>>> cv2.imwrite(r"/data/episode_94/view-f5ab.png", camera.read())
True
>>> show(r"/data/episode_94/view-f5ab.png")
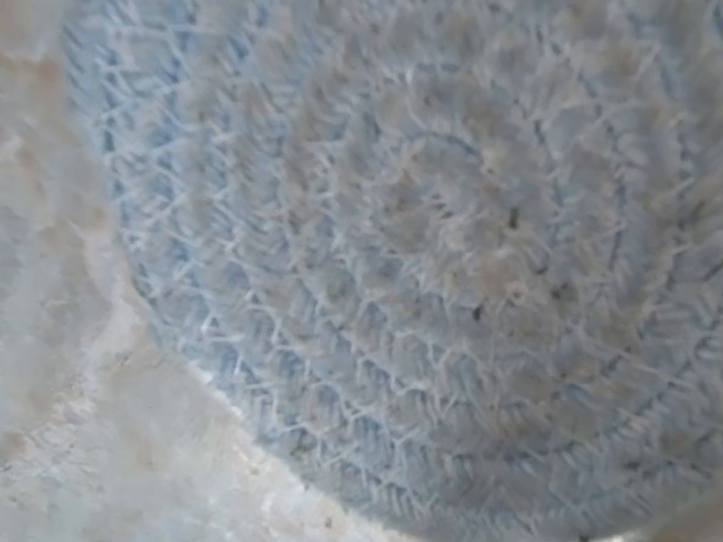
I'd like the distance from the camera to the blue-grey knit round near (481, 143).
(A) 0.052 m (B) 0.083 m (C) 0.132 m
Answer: B
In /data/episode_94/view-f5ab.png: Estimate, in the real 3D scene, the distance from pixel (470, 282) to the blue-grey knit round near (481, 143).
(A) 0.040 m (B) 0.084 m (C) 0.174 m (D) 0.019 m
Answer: D
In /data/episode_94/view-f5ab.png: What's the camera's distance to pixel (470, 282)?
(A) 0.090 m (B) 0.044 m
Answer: A
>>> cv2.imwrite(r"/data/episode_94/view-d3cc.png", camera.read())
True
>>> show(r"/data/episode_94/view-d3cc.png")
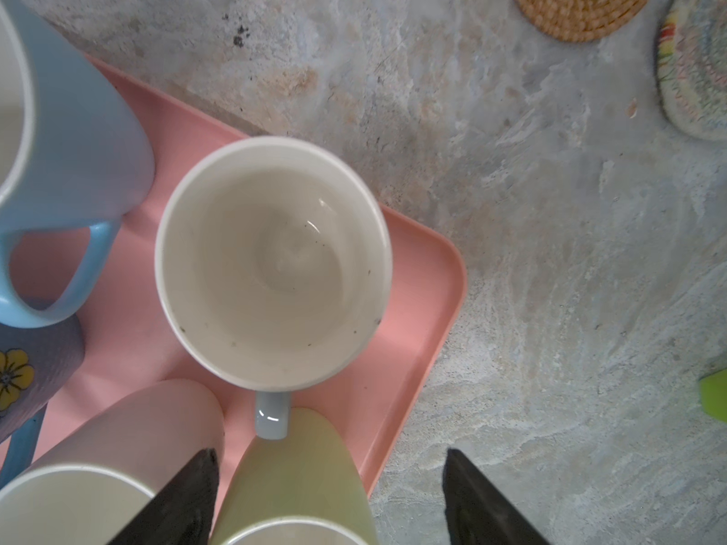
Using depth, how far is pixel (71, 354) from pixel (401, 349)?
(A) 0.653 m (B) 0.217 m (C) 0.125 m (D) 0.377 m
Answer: B
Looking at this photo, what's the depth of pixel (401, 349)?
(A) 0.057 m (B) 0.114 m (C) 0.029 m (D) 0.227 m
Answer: D
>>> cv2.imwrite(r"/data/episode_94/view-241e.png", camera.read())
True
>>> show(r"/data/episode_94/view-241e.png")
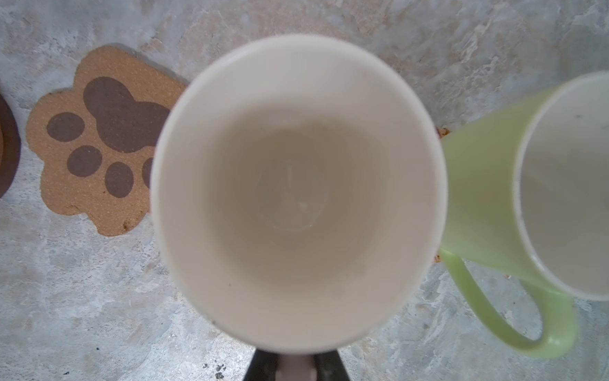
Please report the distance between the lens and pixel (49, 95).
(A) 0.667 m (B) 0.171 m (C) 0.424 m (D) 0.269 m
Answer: B
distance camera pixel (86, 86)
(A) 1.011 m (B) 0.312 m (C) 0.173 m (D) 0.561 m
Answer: C
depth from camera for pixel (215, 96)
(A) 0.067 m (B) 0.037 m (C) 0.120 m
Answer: A
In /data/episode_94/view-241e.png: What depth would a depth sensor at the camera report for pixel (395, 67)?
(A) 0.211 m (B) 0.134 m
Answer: A
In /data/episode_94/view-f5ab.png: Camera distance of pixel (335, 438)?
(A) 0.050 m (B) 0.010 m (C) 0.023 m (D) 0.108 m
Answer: D
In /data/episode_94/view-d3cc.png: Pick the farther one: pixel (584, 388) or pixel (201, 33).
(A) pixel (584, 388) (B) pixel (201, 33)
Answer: A
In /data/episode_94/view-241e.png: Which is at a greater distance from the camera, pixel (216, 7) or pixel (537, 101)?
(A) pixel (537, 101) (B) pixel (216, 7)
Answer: B
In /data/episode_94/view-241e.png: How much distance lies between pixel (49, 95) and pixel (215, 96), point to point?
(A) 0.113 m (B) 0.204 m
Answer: B
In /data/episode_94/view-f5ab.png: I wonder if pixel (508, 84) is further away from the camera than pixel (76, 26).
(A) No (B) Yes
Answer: A
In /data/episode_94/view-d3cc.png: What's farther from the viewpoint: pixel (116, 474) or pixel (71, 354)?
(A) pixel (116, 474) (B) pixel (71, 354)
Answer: B
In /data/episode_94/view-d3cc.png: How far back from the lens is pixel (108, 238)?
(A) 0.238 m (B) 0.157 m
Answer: B
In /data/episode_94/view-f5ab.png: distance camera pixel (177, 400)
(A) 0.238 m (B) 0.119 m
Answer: B
